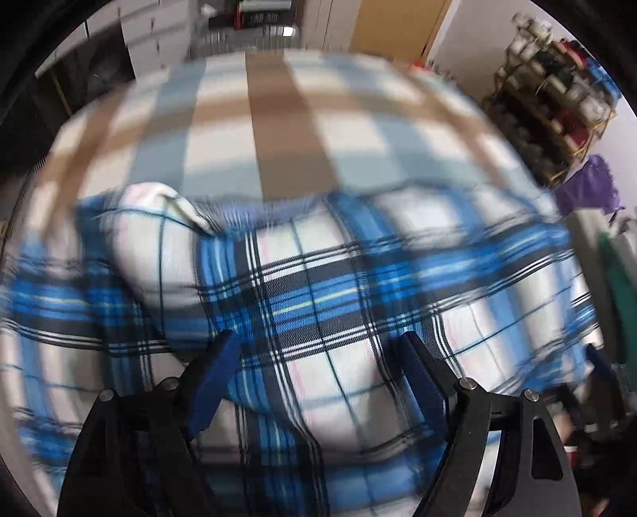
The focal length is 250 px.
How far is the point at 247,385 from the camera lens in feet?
0.361

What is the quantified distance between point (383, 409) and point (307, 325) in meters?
0.059

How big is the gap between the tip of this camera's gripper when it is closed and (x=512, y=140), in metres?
1.392

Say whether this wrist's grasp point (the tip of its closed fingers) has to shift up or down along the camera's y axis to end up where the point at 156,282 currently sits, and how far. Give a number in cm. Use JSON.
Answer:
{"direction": "up", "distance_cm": 2.8}

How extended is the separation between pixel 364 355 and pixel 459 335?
0.058 m

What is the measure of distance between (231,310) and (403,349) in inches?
3.41

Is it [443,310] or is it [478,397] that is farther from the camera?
[443,310]

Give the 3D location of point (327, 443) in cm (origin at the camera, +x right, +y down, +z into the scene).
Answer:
(0.3, 8.7, 10.3)

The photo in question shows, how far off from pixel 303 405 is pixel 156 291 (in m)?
0.096

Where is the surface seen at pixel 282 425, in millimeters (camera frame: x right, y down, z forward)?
(-20, 78, 106)

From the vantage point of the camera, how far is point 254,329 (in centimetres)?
11.7

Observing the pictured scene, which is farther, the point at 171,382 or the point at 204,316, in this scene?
the point at 204,316

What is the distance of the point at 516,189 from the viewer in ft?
0.800

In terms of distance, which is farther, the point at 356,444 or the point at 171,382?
the point at 356,444

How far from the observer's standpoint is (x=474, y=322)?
12.5 cm

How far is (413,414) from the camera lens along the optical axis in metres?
0.109

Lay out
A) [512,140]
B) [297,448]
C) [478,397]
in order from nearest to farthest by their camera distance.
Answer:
1. [478,397]
2. [297,448]
3. [512,140]

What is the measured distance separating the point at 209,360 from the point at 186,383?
0.052ft

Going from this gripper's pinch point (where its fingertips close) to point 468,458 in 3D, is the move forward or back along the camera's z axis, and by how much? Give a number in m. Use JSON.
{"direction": "back", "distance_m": 0.091}

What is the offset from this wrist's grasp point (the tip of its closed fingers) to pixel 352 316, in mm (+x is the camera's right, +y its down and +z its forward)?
(16, -12, -10)

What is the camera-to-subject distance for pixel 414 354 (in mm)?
95

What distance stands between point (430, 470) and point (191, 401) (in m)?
0.127

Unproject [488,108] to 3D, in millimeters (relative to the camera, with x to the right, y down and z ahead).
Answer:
(909, -882, 887)

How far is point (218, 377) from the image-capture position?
0.278ft

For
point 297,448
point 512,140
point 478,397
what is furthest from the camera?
point 512,140

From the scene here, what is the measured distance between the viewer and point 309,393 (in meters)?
0.109

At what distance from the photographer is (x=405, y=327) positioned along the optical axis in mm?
122
